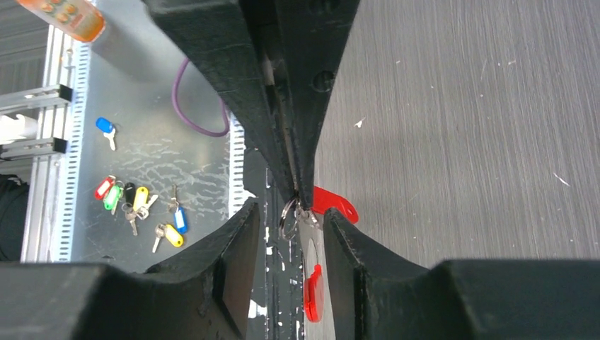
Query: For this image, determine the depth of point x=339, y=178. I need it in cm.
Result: 49.6 centimetres
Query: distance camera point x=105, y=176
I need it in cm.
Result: 60.1 centimetres
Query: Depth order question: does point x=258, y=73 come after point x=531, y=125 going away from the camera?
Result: no
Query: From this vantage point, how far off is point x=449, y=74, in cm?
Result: 48.1 centimetres
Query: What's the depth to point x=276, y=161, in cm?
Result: 13.4 centimetres
